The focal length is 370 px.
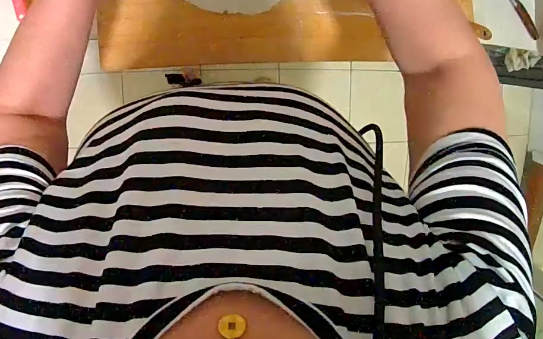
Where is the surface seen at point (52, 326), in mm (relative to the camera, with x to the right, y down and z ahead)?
(-109, 89, 156)

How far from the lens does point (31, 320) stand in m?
0.155

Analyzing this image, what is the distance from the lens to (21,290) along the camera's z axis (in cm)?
16.5

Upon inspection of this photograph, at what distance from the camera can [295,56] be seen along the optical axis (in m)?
0.612

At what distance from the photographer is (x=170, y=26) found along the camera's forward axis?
1.803 feet

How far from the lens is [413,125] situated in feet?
1.076

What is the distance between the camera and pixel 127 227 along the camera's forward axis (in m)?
0.202

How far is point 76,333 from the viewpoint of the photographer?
157mm

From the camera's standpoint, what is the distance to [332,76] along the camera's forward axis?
1414 millimetres

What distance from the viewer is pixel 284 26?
1.921 feet
